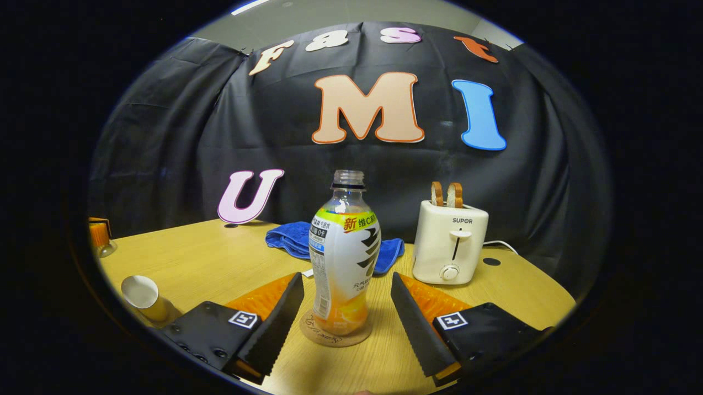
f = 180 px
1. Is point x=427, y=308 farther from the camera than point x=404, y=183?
no
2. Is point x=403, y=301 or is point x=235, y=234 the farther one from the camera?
point x=235, y=234
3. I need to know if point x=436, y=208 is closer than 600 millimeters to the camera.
yes
